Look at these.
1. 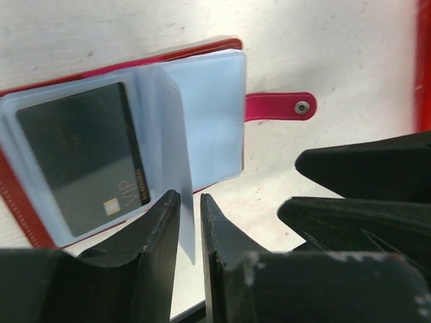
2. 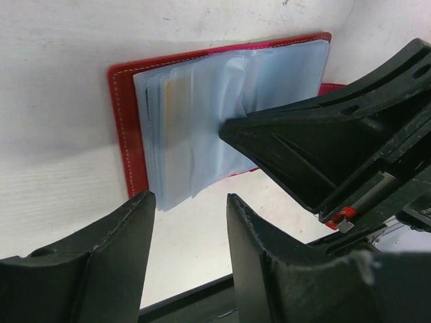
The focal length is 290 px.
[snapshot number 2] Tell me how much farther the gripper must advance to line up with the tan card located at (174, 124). 2.0 inches
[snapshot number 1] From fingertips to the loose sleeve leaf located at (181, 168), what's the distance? 0.7 inches
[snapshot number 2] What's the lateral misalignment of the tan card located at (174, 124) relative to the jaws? left 0.4 inches
